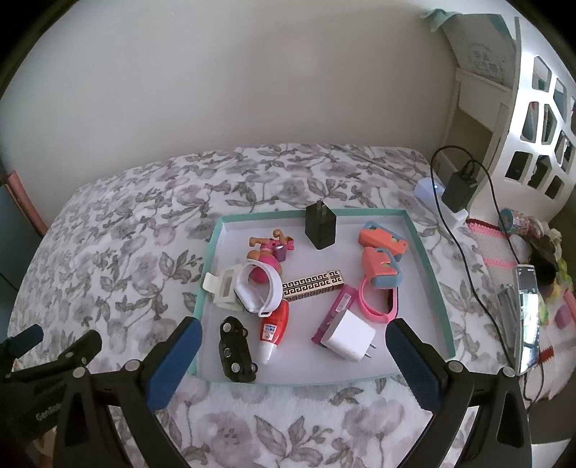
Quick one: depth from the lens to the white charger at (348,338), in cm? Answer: 20.0 centimeters
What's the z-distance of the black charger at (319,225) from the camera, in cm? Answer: 27.4 centimeters
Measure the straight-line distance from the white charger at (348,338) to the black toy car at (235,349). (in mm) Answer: 113 millimeters
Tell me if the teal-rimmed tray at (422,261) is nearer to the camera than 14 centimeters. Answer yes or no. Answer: no
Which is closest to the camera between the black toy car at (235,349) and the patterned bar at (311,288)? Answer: the black toy car
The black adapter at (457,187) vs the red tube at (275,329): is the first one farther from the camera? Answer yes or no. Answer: yes
